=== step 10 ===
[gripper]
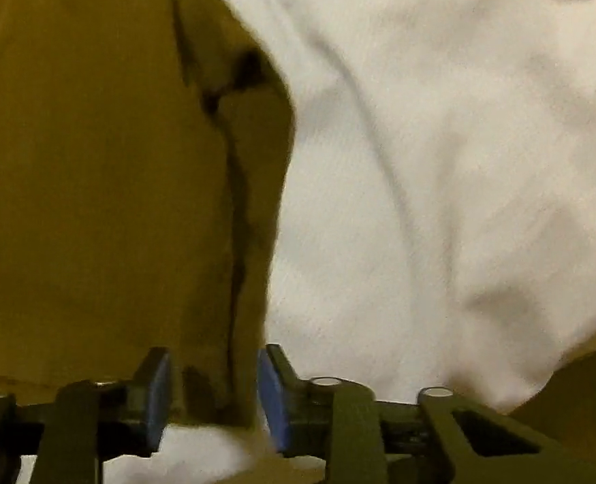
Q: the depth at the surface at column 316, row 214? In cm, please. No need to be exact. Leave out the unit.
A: 20
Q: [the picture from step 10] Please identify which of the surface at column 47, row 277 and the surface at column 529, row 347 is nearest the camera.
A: surface at column 529, row 347
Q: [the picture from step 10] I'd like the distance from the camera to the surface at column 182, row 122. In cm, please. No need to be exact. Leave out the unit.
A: 21
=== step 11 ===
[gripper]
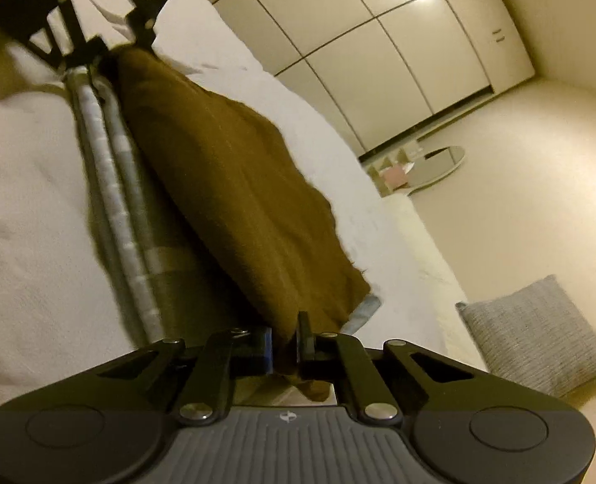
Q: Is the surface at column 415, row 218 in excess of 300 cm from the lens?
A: no
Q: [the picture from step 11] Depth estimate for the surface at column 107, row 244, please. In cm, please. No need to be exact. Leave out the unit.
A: 16
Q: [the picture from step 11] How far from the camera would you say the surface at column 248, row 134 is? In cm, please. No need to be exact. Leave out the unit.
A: 31
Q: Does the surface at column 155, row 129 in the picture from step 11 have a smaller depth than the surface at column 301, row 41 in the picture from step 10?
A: yes
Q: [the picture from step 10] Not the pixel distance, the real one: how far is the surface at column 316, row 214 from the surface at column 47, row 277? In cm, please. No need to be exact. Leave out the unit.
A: 13
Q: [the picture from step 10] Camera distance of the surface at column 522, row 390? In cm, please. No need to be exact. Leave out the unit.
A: 19
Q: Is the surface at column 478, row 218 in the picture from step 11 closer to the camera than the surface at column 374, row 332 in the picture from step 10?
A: no
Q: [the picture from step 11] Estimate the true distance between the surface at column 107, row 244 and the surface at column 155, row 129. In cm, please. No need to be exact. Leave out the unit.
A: 8
